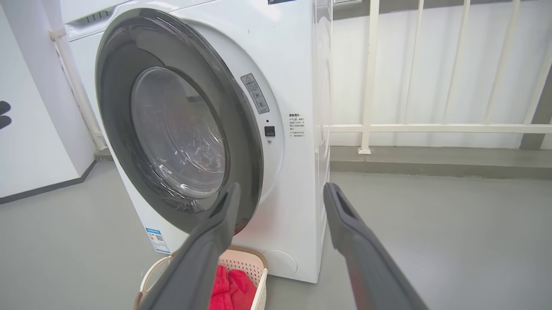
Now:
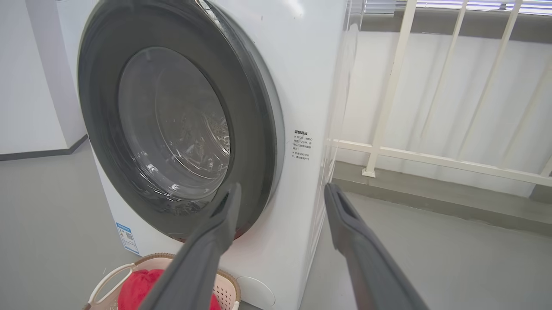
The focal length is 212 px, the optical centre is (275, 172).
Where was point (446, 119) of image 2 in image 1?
[427, 88]
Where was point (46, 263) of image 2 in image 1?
[88, 276]
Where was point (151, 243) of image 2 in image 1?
[177, 242]
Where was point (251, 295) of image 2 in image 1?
[276, 265]
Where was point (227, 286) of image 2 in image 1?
[254, 261]
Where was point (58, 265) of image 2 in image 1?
[99, 275]
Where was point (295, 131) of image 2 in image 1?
[289, 115]
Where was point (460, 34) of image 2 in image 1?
[425, 7]
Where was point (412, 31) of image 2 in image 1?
[381, 12]
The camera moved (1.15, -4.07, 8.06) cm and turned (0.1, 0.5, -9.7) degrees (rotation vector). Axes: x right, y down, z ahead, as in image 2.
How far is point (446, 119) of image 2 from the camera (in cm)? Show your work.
In image 1: (427, 88)
Lens distortion: small
Without the rotation = (427, 88) rotated by (-0.1, -0.5, 9.7) degrees = (436, 115)
Disparity in x = 436 - 446 = -10 px
Pixels from centre = 436 - 275 = 161 px
Depth = (focal length × move right - pixels from centre × move ahead) / disparity = (212 × 1.15 - 161 × 8.06) / (-10) = (243.8 - 1297.66) / (-10) = -1053.86 / (-10) = 105.4 cm
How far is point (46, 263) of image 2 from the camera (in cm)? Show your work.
In image 1: (88, 276)
Lens distortion: too large to triangulate
Depth by eye ≈ 66.4 cm
